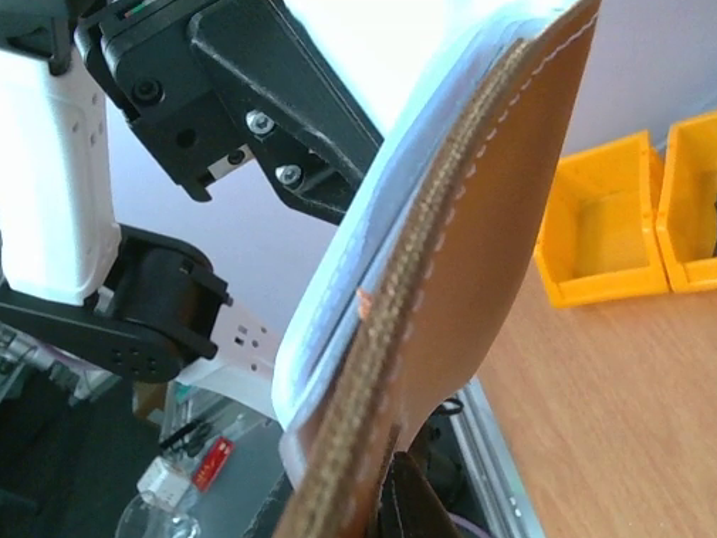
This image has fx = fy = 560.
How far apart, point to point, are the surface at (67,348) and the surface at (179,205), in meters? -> 0.376 meters.
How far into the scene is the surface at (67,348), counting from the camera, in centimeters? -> 36.7 centimeters.
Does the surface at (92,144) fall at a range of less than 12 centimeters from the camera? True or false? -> False.
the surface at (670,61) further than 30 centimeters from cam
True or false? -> True.
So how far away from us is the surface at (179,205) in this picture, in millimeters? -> 716 millimeters.
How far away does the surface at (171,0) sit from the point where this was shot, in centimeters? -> 13.7 centimeters.
